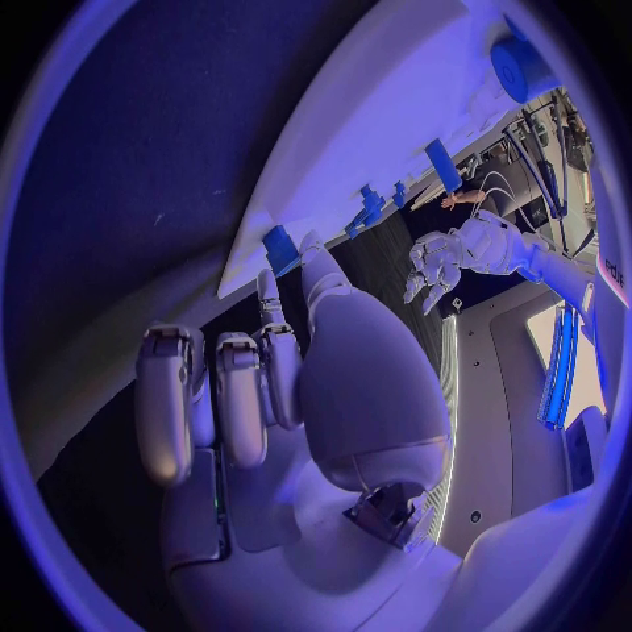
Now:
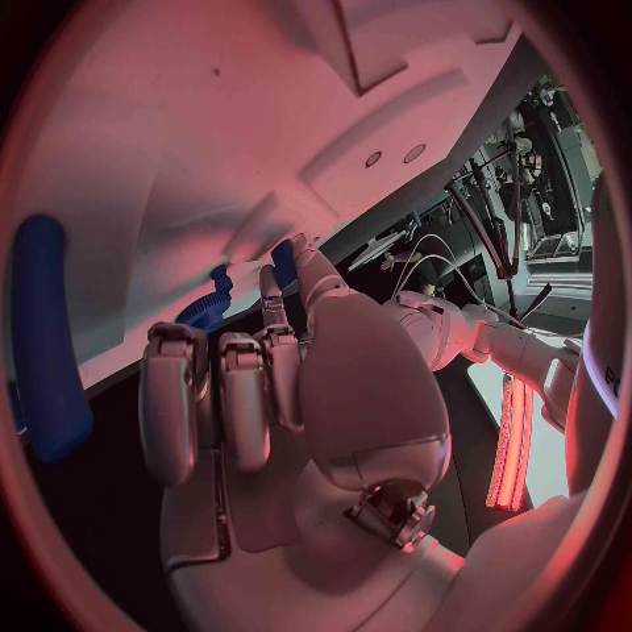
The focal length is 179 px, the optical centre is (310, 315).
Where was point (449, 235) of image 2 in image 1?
[509, 173]
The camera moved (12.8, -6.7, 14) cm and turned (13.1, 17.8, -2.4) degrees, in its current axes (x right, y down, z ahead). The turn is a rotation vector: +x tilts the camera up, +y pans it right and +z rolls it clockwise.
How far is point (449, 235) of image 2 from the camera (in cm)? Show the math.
Match in image 1: (509, 173)
Lens distortion: too large to triangulate
Depth ≈ 111.8 cm
